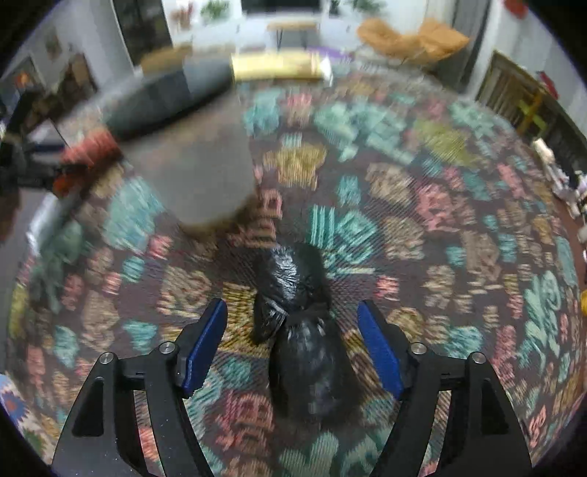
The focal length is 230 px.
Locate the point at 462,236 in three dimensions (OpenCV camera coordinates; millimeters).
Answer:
(165, -6, 172)

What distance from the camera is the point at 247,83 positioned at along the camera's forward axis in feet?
1.00

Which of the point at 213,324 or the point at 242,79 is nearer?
the point at 213,324

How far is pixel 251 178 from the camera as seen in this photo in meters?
0.16

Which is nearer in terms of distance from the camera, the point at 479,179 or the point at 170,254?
the point at 170,254

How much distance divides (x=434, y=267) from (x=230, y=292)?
164 millimetres

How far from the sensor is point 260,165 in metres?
0.21

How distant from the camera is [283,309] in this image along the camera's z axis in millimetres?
134

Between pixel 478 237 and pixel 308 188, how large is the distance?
7.13 inches

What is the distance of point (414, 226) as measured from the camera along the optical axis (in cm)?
17.8

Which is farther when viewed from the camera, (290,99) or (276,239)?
(290,99)

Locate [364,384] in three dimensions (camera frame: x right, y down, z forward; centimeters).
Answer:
(5.0, 9.4, 12.4)

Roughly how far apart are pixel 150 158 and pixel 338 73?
382 millimetres

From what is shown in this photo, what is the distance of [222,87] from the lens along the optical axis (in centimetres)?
9.1

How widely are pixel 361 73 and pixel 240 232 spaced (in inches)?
15.28

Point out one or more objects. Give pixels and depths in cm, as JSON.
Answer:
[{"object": "grey bin", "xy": [198, 161], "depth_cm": 11.0}]

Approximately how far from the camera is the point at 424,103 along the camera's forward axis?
0.937ft

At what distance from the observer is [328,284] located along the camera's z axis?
0.511ft
